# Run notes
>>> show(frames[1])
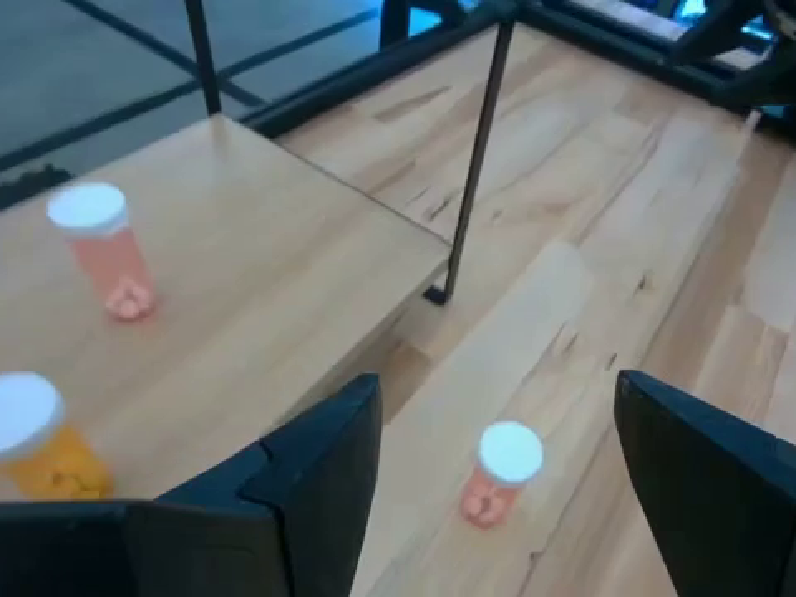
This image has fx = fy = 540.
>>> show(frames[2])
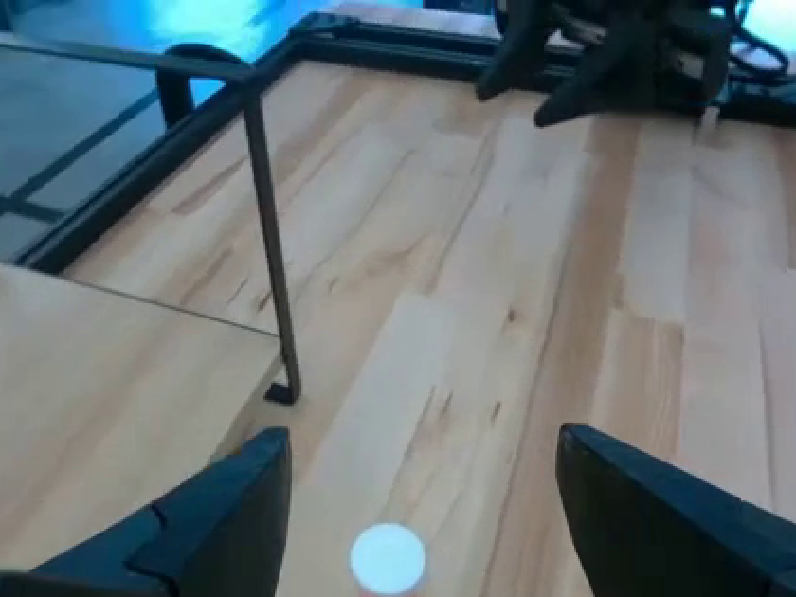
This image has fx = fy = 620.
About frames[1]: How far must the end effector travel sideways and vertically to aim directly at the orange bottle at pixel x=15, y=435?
That's 0.13 meters to the left and 0.03 meters down.

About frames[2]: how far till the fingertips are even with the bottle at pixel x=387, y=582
0.07 meters or so.

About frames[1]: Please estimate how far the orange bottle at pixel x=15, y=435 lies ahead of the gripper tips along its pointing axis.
That'd be 0.03 meters.

